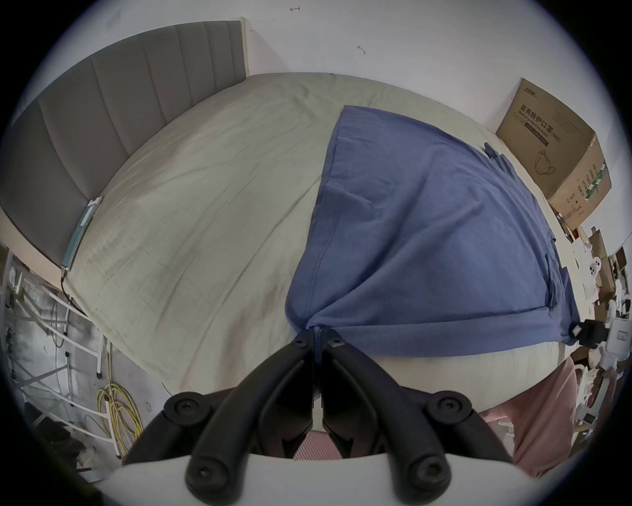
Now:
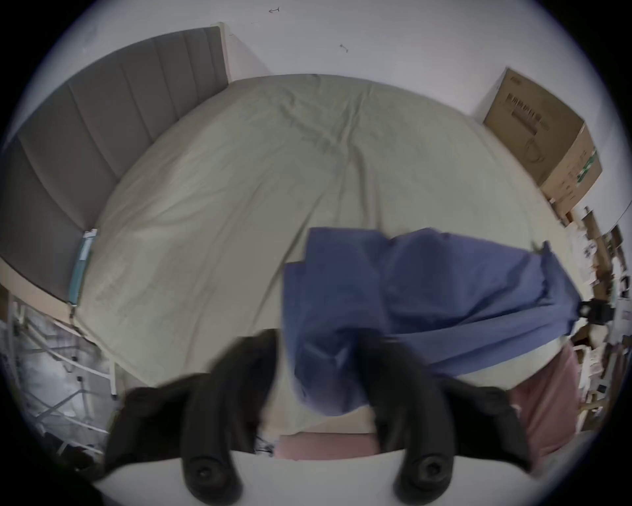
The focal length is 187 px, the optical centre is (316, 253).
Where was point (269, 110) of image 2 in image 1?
[282, 99]
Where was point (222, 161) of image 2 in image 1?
[230, 139]
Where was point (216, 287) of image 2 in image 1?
[201, 251]
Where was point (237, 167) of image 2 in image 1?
[242, 145]
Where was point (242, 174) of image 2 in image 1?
[247, 151]
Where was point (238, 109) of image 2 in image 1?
[252, 97]
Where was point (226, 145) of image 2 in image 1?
[236, 127]
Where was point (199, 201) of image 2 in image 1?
[201, 172]
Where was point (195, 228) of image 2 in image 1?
[192, 195]
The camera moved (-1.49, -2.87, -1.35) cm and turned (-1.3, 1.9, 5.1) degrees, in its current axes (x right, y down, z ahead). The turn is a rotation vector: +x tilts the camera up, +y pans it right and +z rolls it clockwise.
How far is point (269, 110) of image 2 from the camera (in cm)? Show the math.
In image 1: (282, 99)
Lens distortion: too large to triangulate
Depth by eye ≈ 34.1 cm
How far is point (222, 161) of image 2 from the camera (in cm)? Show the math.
In image 1: (230, 139)
Lens distortion: too large to triangulate
Depth by eye ≈ 24.9 cm
